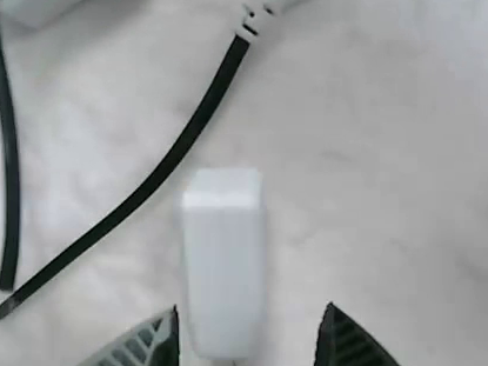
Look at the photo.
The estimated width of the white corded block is 2 centimeters.
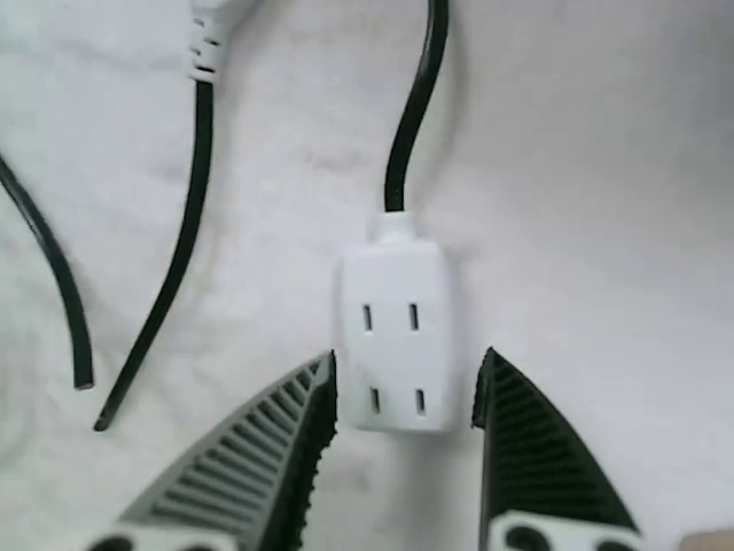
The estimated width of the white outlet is 3 centimeters.
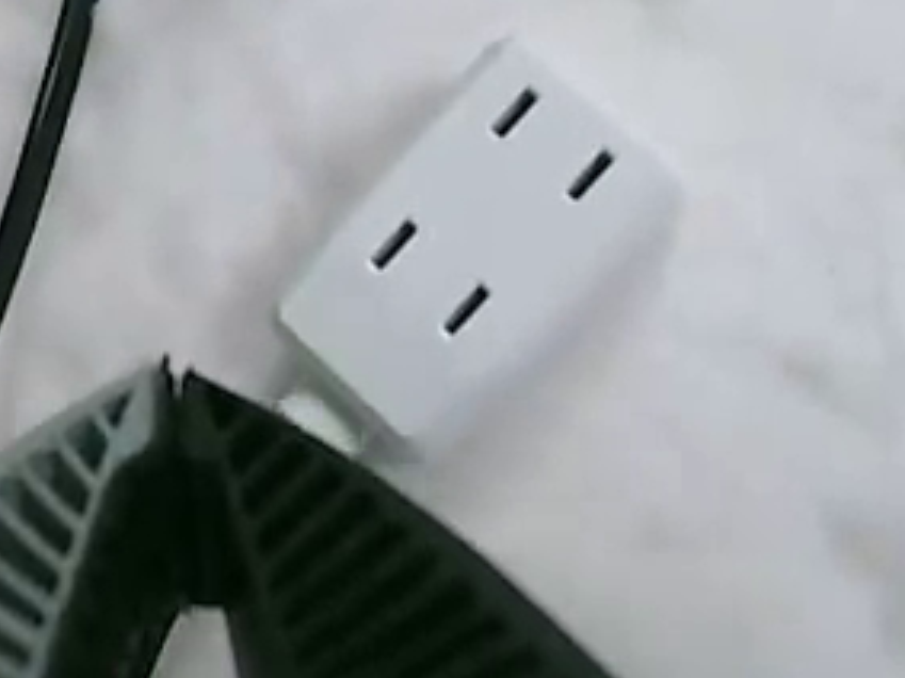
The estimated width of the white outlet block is 3 centimeters.
